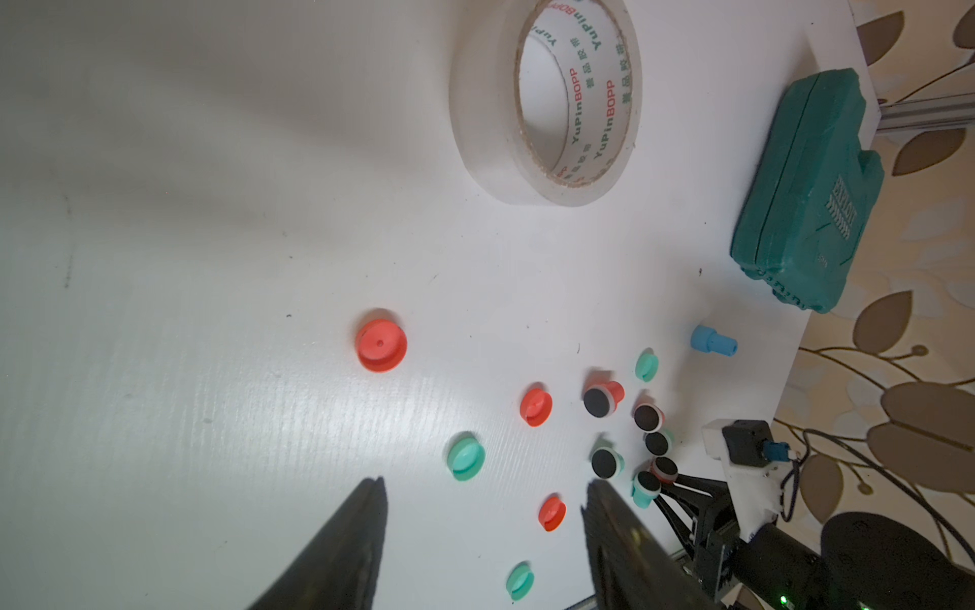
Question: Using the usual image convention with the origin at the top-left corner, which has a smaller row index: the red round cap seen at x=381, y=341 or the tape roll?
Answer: the tape roll

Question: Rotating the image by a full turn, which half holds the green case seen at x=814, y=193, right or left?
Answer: right

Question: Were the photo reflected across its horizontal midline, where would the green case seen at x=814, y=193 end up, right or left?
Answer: right

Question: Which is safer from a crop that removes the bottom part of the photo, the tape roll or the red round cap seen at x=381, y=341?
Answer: the tape roll

